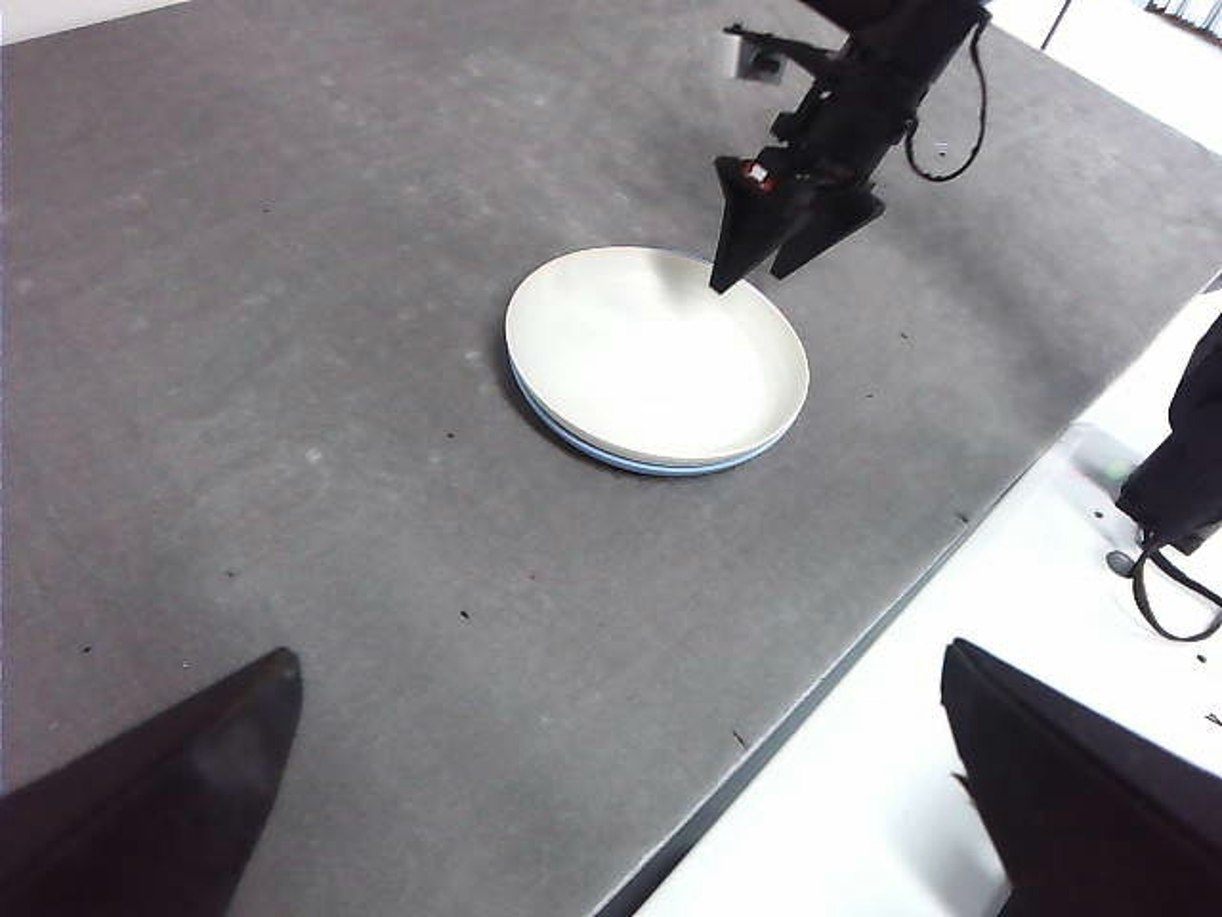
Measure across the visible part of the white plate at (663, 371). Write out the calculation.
Real size ≈ 20.1 cm
Edges: (506, 317), (804, 396)
Size in the image = √((804 - 506)² + (396 - 317)²) = 308 px
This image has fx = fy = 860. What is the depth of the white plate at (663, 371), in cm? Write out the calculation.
Depth = focal length × real size / size in the image = 860 × 20.1 / 308 = 56.1 cm
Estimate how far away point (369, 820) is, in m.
0.40
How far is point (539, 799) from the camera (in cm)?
41.6
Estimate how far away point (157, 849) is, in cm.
9.1
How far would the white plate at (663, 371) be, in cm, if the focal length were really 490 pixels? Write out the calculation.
Depth = focal length × real size / size in the image = 490 × 20.1 / 308 = 32.0 cm
